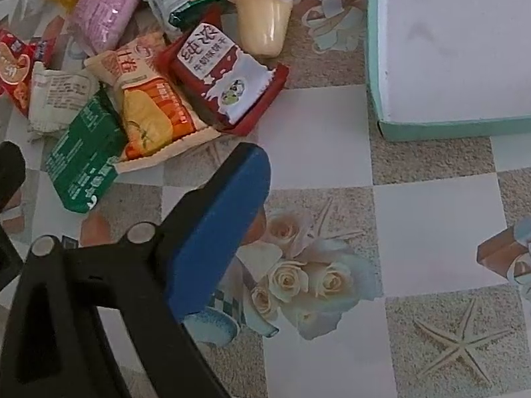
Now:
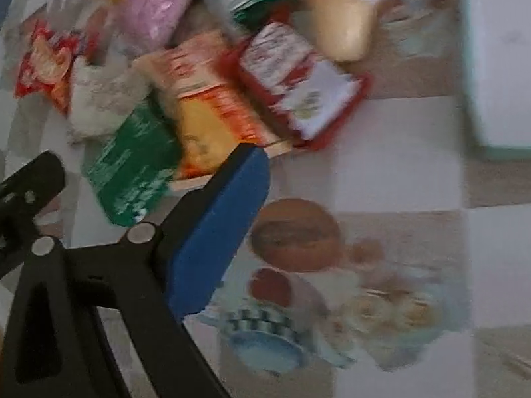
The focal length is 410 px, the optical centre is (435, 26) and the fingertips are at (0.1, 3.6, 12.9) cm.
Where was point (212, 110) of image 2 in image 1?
[151, 99]
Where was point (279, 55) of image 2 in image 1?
[208, 50]
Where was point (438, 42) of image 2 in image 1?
[350, 38]
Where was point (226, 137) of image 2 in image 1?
[162, 122]
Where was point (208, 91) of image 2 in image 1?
[148, 83]
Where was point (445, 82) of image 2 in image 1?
[355, 73]
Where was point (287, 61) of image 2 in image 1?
[215, 55]
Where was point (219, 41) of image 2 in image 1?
[160, 41]
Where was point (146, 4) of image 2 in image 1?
[97, 10]
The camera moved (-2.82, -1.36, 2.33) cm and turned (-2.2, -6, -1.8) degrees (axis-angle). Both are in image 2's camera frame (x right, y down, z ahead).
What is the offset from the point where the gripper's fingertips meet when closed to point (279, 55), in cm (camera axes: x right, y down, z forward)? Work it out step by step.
Match in image 1: (208, 50)
Lens distortion: large, but it has little effect on this depth
Corrected for the turn = (208, 50) rotated by (2.2, 6, 1.8) degrees = (261, 27)
Disparity in y = 27 − 55 = -28 px
Pixels from centre = 27 − 26 = 1 px
Depth = (focal length × move down − pixels from centre × move ahead) / disparity = (410 × (-1.36) − 1 × 2.33) / (-28) = (-557.6 − 2.33) / (-28) = -559.93 / (-28) = 20.0 cm
Right of the camera ≈ -8.1 cm
Down from the camera ≈ 1.5 cm
Offset = (right, down, depth) − fingertips = (-8.1, 1.5, 20.0) − (0.1, 3.6, 12.9) = (-8.2, -2.1, 7.1) cm
Would closing now pinch that exact spot? no
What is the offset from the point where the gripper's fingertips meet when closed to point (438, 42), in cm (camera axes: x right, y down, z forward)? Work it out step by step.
Match in image 1: (350, 38)
Lens distortion: small
Corrected for the turn = (350, 38) rotated by (2.2, 6, 1.8) degrees = (394, 20)
Disparity in x = 394 − 438 = -44 px
Pixels from centre = 394 − 435 = -41 px
Depth = (focal length × move right − pixels from centre × move ahead) / disparity = (410 × (-2.82) − (-41) × 2.33) / (-44) = (-1156.2 − (-95.53)) / (-44) = -1060.67 / (-44) = 24.1 cm
Right of the camera = (x − centre x) × depth / focal length = (438 − 435) × 24.1 / 410 = 0.2 cm
Down from the camera = (y − centre y) × depth / focal length = (42 − 26) × 24.1 / 410 = 0.9 cm
Offset = (right, down, depth) − fingertips = (0.2, 0.9, 24.1) − (0.1, 3.6, 12.9) = (0.1, -2.7, 11.2) cm
Would closing now pinch that exact spot? no
